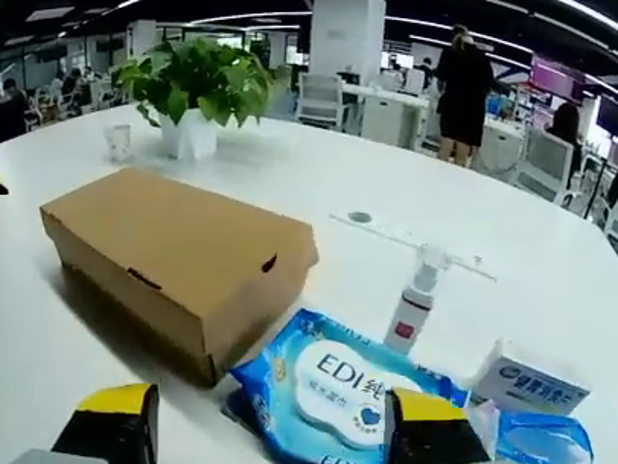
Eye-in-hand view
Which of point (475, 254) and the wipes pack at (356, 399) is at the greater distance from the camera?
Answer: point (475, 254)
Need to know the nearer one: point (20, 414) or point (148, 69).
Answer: point (20, 414)
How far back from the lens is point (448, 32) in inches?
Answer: 211 inches
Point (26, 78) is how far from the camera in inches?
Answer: 150 inches
